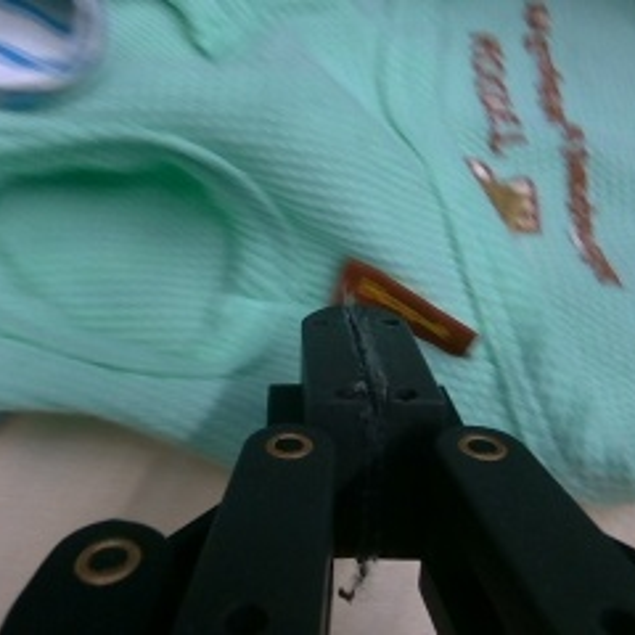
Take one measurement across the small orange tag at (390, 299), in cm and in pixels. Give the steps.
Real size ≈ 2.8 cm
Endpoints: (341, 276), (475, 340)
Apparent size = √((475 - 341)² + (340 - 276)²) = 148 px
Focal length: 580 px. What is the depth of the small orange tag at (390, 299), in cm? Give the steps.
Distance = focal length × real size / apparent size = 580 × 2.8 / 148 = 11.0 cm
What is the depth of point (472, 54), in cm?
16.7
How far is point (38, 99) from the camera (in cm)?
12.7
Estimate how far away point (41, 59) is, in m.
0.136
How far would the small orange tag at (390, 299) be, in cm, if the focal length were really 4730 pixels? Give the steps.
Distance = focal length × real size / apparent size = 4730 × 2.8 / 148 = 89.5 cm
